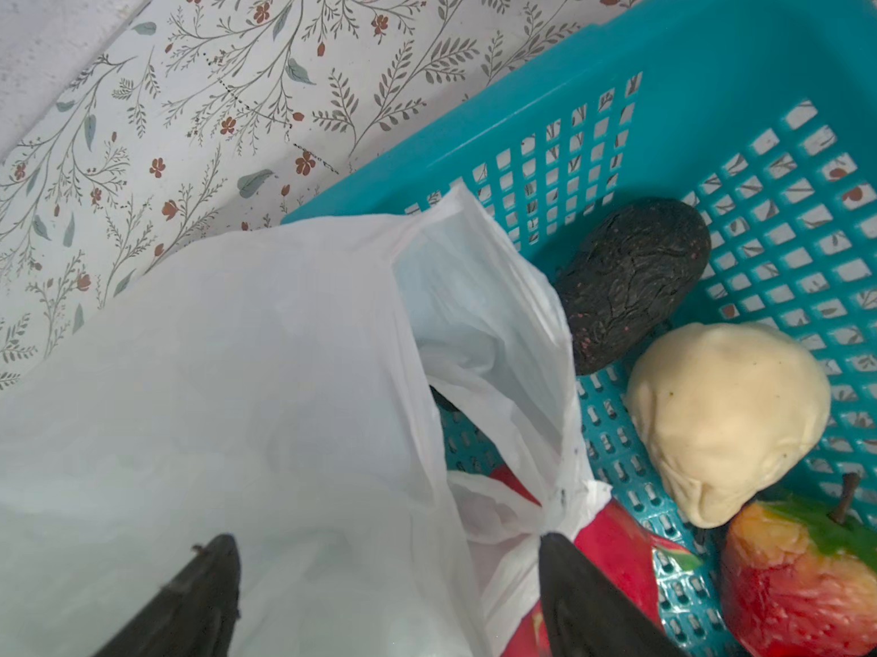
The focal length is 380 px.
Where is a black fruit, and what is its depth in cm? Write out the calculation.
Position in the image: (631, 275)
Endpoints: (589, 235), (661, 321)
Span in the image = √((661 - 589)² + (321 - 235)²) = 112 px
Real span ≈ 5.0 cm
Distance from the camera = focal length × real span / span in the image = 380 × 5.0 / 112 = 17.0 cm
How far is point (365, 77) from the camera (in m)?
0.280
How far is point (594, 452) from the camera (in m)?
0.216
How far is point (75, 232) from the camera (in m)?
0.350
